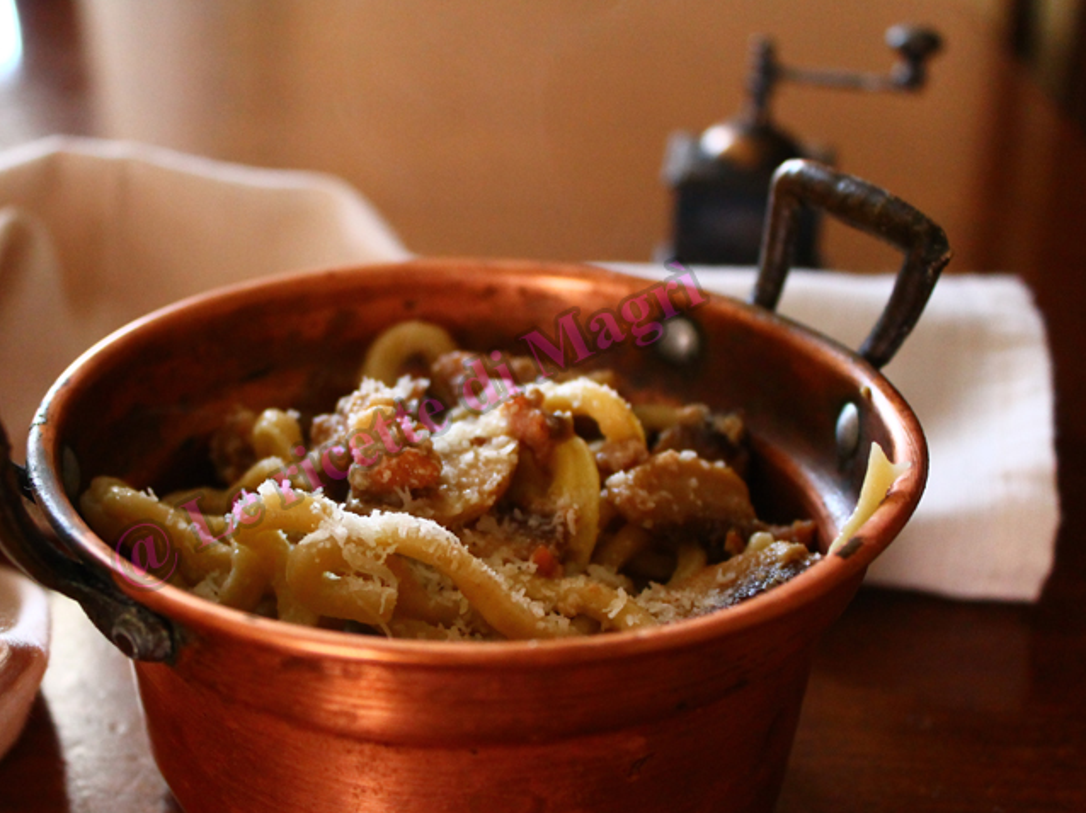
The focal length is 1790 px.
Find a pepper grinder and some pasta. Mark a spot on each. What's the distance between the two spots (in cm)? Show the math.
Pepper grinder: at (760, 148), depth ≈ 51.5 cm
Pasta: at (467, 505), depth ≈ 30.9 cm
Offset in the image plane ≈ 13.4 cm
Depth offset = 51.5 - 30.9 = 20.6 cm
Total distance = √(offset in the image plane² + depth offset²) = √(13.4² + 20.6²) = 24.6 cm
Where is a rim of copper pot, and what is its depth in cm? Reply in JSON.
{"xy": [477, 652], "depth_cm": 24.5}
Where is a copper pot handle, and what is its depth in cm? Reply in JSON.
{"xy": [12, 485], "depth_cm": 25.9}
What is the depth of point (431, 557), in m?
0.288
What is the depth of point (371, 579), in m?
0.289
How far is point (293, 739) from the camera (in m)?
0.268
